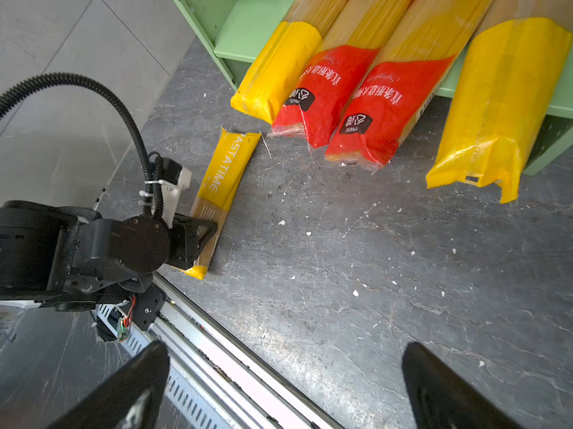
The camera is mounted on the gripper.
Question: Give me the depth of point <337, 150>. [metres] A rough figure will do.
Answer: 0.27 m

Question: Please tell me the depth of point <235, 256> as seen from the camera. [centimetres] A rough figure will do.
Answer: 43 cm

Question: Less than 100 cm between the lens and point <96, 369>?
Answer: yes

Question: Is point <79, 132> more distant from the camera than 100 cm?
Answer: no

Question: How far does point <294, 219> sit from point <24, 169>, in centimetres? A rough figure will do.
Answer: 61 cm

